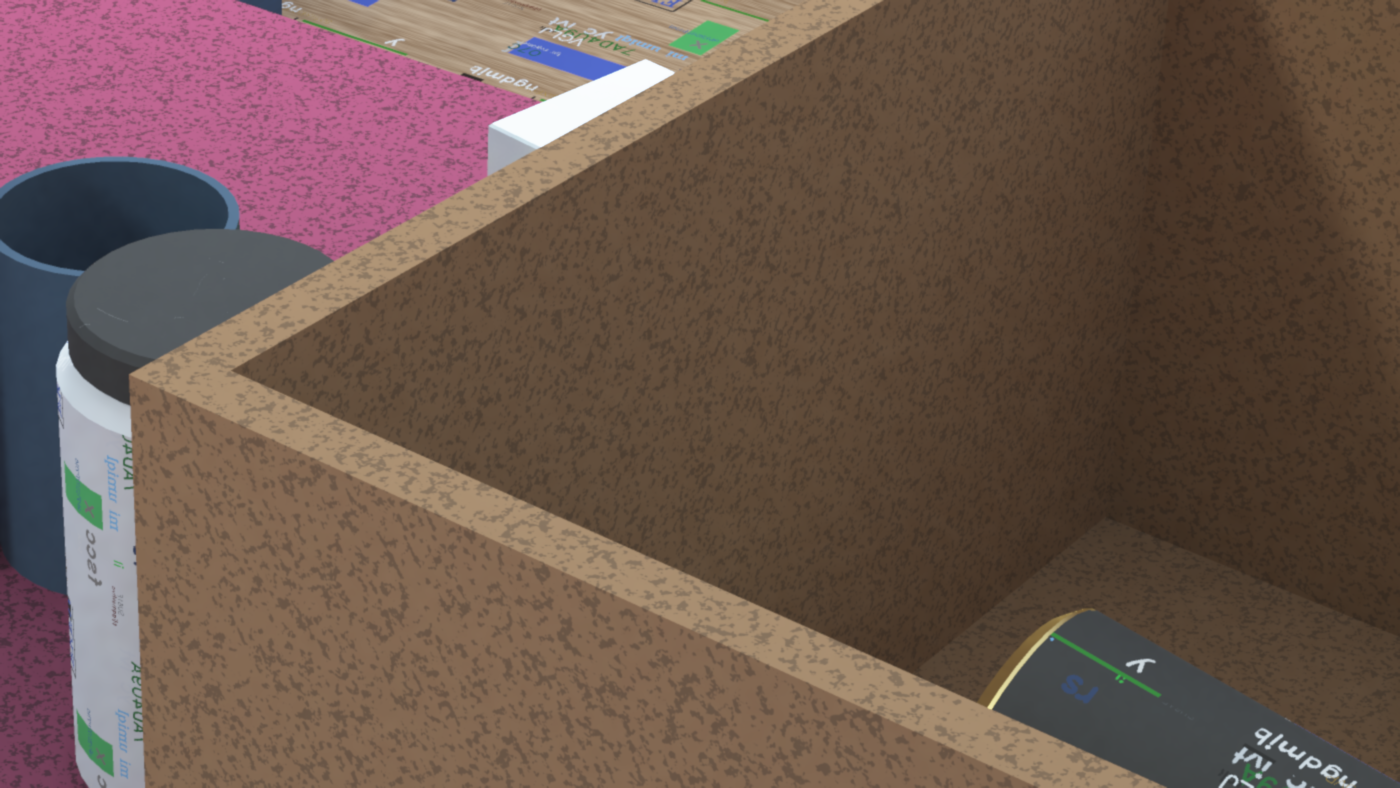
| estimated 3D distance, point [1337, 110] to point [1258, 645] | 155mm |
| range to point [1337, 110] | 979mm |
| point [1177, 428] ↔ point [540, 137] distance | 229mm |
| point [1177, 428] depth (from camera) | 1053mm |
